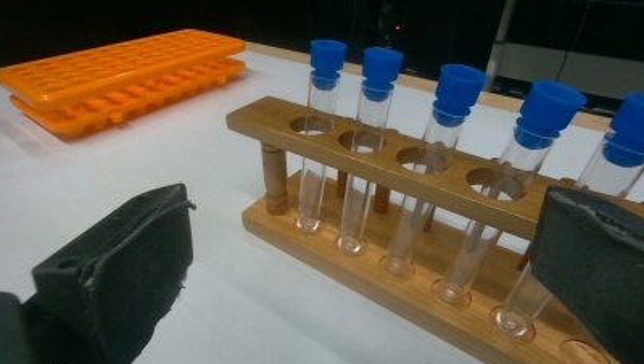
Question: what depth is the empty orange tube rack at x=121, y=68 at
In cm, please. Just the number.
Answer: 36.9

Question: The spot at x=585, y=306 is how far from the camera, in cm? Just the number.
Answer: 7.1

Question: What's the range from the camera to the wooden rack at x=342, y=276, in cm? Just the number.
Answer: 20.0

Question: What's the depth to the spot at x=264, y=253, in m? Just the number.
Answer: 0.223

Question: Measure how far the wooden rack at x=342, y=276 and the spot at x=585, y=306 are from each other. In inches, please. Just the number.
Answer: 5.5

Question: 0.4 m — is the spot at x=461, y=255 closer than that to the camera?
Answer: yes

